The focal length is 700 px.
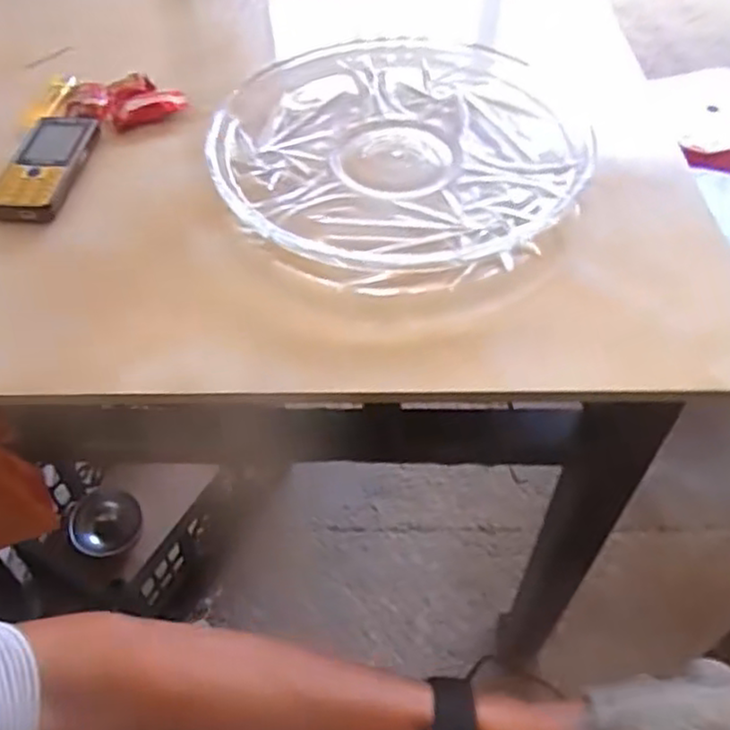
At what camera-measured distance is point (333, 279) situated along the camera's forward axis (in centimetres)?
49.6

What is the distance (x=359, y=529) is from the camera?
1124 mm

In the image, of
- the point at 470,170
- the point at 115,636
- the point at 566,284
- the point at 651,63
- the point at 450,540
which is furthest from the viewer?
the point at 651,63

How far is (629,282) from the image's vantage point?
0.482 metres

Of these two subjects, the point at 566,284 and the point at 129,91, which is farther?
the point at 129,91

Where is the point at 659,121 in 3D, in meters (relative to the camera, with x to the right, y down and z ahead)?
(0.536, -0.447, 1.356)

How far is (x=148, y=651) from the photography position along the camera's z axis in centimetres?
35.1

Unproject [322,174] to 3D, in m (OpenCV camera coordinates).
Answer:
(-0.034, -0.150, 0.553)

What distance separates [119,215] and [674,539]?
3.181 feet

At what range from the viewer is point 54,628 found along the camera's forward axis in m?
0.345

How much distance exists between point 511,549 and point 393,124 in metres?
0.742

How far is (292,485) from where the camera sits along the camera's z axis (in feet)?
3.775

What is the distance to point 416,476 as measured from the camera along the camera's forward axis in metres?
1.181

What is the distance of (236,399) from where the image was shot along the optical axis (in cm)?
43.5

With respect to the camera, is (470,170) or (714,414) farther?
(714,414)

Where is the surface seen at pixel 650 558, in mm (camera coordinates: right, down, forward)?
(435, 298, 1115)

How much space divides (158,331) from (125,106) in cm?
26.5

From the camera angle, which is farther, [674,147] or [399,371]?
[674,147]

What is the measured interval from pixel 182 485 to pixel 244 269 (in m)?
0.675

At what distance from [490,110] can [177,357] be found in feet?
1.141

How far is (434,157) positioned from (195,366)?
0.889ft

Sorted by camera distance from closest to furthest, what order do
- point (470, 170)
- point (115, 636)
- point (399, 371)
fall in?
1. point (115, 636)
2. point (399, 371)
3. point (470, 170)

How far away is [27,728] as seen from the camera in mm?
296
